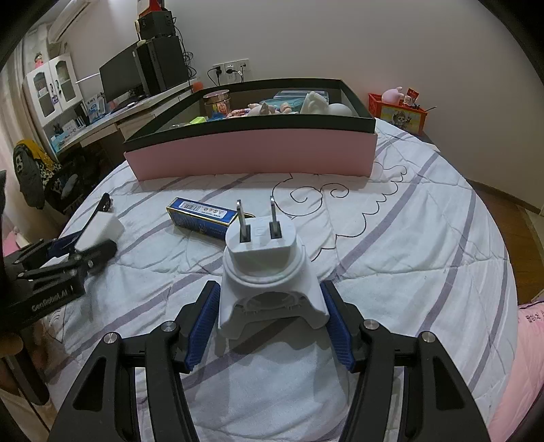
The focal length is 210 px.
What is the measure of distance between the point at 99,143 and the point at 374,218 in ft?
8.019

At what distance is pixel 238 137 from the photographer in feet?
0.564

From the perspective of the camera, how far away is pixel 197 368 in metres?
0.091

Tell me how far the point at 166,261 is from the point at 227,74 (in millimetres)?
1356

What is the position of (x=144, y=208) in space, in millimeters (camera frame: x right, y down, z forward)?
(-124, -24, 185)

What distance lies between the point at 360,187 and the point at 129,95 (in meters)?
1.782

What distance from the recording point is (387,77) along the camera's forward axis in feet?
2.701

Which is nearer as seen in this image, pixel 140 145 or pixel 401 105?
pixel 140 145

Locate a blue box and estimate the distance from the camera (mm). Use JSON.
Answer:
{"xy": [201, 218], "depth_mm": 143}

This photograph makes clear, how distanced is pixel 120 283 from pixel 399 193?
241mm

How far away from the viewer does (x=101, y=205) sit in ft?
0.597

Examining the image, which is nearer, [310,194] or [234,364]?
[234,364]

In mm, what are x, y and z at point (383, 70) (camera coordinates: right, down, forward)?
(670, -942, 798)

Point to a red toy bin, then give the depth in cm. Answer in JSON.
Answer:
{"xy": [401, 112], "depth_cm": 80.9}

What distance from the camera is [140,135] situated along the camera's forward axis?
0.715ft

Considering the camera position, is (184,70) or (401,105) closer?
(401,105)

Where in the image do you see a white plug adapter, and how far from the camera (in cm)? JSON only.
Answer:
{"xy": [269, 272], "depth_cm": 8.1}

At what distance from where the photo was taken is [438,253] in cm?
11.1

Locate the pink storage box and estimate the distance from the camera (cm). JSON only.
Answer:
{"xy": [255, 153], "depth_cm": 18.2}

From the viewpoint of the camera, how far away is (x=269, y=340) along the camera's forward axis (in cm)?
9.9

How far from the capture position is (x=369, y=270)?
11.5cm
